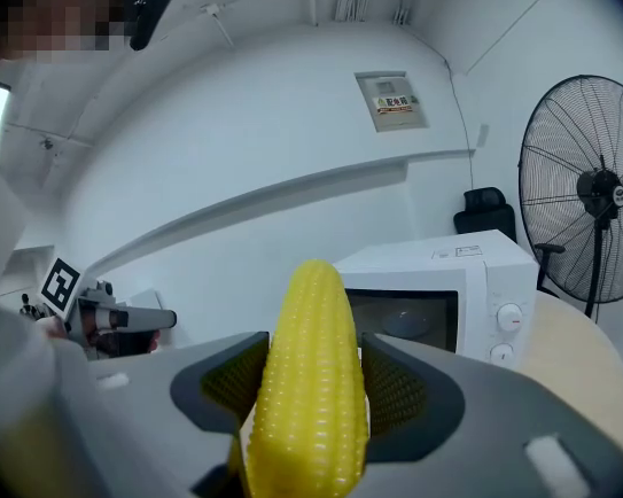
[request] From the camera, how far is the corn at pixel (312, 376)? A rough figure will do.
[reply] About 6cm.
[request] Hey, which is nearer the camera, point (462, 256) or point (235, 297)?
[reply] Point (462, 256).
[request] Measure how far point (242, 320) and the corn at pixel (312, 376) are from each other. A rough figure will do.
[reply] About 155cm.
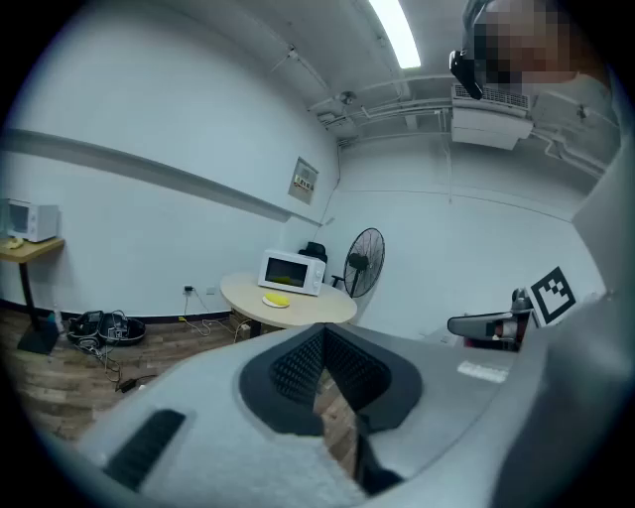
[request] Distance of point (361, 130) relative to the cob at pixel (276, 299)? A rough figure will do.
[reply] About 284cm.
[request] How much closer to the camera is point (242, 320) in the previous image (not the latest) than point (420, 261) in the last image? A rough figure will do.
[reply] 28cm.
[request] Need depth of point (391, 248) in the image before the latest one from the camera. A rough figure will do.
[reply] About 49cm.
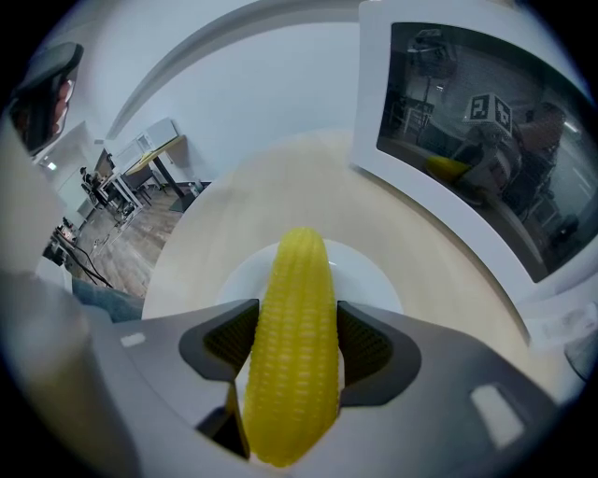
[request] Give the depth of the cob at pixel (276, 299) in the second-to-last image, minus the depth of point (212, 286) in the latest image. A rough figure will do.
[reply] 65cm.
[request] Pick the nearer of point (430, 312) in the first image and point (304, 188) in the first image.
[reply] Point (430, 312) in the first image.
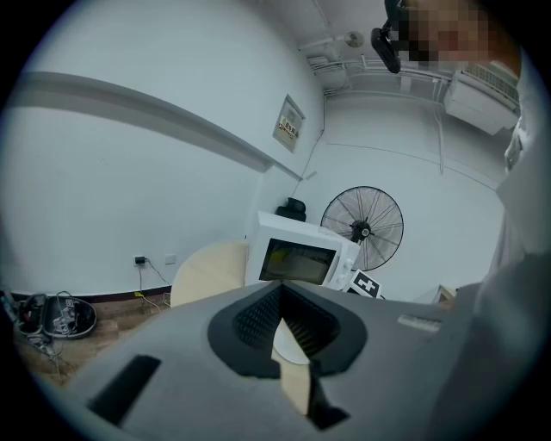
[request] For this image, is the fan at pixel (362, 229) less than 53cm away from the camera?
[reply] Nope.
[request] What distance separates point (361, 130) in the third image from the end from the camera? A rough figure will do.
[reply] About 209cm.
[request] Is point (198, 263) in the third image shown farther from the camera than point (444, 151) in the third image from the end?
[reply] Nope.
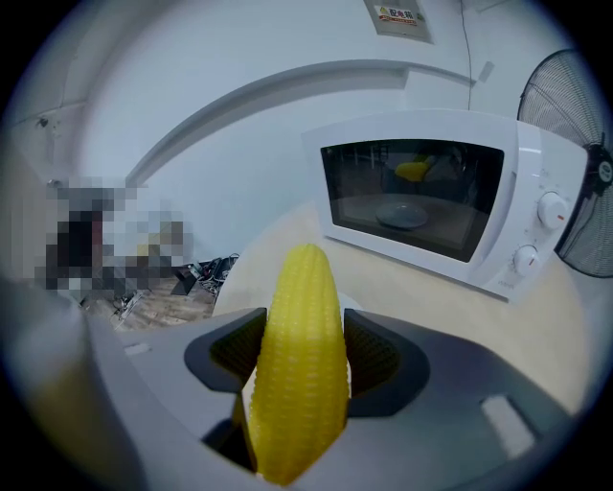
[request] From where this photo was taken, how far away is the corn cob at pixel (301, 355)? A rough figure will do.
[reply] About 6cm.
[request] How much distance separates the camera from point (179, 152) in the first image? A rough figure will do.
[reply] About 111cm.
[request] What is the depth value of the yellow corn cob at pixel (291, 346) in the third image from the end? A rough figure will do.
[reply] About 6cm.
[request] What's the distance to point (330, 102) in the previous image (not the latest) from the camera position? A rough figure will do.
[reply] About 166cm.
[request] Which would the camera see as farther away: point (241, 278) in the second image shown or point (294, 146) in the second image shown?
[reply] Point (294, 146) in the second image shown.
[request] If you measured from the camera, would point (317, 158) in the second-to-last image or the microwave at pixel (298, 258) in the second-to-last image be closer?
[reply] The microwave at pixel (298, 258) in the second-to-last image.
